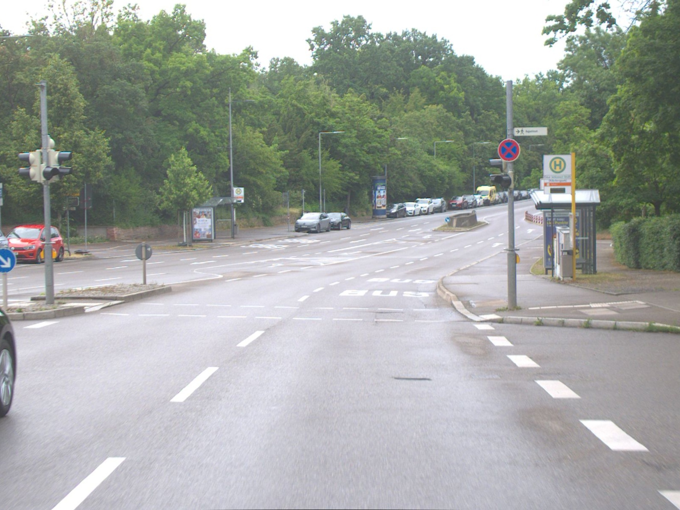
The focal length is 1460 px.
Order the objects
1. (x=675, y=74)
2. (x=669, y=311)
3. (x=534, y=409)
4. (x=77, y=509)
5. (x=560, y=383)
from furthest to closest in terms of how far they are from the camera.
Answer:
(x=675, y=74), (x=669, y=311), (x=560, y=383), (x=534, y=409), (x=77, y=509)

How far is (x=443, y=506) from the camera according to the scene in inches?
325

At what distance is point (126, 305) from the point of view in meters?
28.3

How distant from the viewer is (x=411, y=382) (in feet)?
48.3

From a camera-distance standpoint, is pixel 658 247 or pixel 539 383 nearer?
pixel 539 383

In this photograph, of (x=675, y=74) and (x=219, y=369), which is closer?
(x=219, y=369)

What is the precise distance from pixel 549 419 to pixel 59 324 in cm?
1301

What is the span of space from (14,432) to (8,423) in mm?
381

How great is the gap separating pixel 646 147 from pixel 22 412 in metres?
33.1

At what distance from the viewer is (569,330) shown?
2186 centimetres

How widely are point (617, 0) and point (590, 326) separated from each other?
1899 centimetres

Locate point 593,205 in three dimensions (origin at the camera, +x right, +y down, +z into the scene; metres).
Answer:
(8.13, -1.57, 46.69)

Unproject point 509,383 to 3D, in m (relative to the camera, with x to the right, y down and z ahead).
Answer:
(1.68, 1.26, 14.44)

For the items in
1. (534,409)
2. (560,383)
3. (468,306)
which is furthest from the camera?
(468,306)

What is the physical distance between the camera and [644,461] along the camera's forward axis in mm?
9599

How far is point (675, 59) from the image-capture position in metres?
35.8

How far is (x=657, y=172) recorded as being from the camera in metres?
52.0

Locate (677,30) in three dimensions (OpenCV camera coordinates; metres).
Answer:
(8.15, -5.38, 35.24)

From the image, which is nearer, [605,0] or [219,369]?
[219,369]

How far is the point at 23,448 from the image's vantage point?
10107mm

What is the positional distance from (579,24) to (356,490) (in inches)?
1247

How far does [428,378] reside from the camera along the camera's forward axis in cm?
1509

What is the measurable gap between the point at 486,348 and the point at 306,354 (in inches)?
96.5
